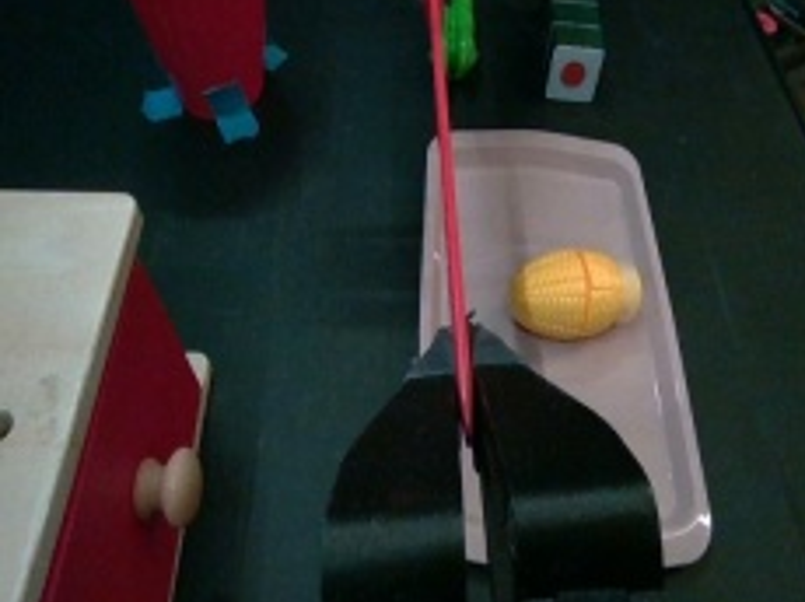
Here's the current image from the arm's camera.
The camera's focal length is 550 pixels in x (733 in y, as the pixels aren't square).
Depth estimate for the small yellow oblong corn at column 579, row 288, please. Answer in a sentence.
From where the picture was taken, the small yellow oblong corn at column 579, row 288 is about 30 cm away.
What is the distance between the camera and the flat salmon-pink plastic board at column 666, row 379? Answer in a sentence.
The flat salmon-pink plastic board at column 666, row 379 sits 32 cm from the camera.
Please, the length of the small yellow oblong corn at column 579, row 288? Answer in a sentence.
Judging from the image, the small yellow oblong corn at column 579, row 288 is about 8 cm long.
